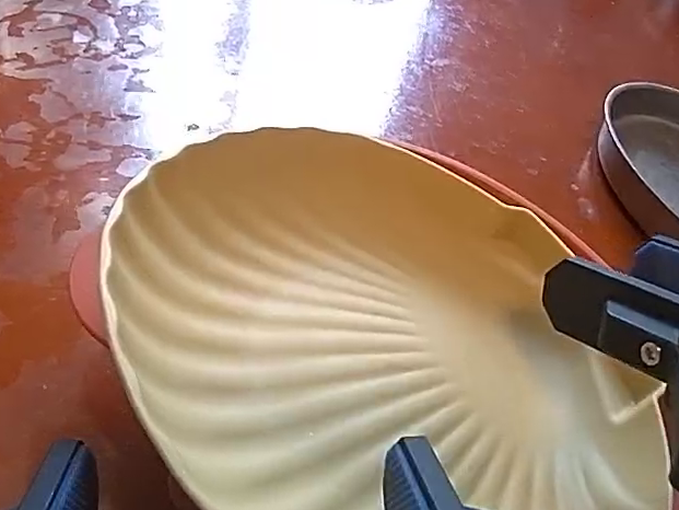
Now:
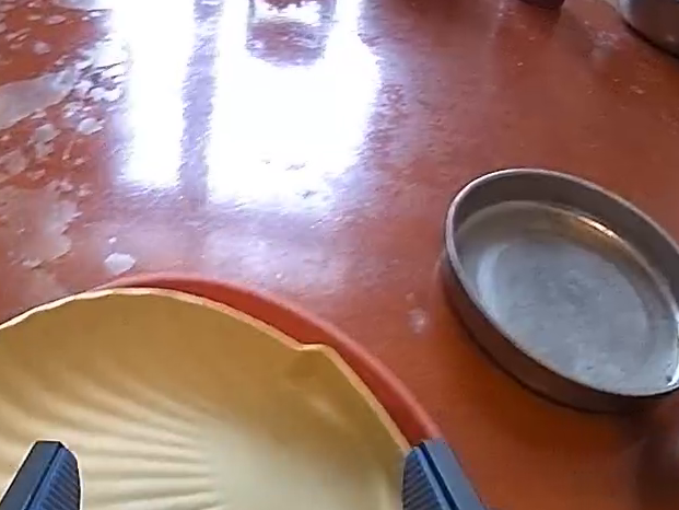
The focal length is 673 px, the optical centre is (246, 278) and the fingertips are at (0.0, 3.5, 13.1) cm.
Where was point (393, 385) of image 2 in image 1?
[591, 256]
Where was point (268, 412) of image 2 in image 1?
[470, 275]
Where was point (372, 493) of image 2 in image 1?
[588, 367]
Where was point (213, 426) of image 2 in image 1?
[416, 284]
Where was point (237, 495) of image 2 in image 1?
[451, 357]
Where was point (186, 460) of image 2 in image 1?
[391, 315]
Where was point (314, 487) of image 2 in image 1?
[529, 355]
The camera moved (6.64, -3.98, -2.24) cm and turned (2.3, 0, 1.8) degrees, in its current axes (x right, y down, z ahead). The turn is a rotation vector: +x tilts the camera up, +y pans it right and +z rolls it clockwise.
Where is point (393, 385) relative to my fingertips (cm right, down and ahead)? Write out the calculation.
Match in image 1: (591, 256)
Lens distortion: too large to triangulate
Depth ≈ 21.5 cm
Right of the camera = (x - centre x) · depth / focal length = (393 - 246) · 21.5 / 673 = 4.7 cm
Down from the camera = (y - centre y) · depth / focal length = (385 - 278) · 21.5 / 673 = 3.4 cm
Offset = (right, down, depth) - fingertips = (4.7, 3.4, 21.5) - (0.0, 3.5, 13.1) = (4.7, -0.1, 8.4) cm
Between the fingers? no
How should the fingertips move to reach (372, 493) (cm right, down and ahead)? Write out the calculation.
Match in image 1: (588, 367)
Lens distortion: too large to triangulate
Depth ≈ 18.8 cm
Right of the camera ≈ 3.7 cm
Down from the camera ≈ 6.3 cm
Offset = (right, down, depth) - fingertips = (3.7, 6.3, 18.8) - (0.0, 3.5, 13.1) = (3.7, 2.8, 5.7) cm
Between the fingers? no
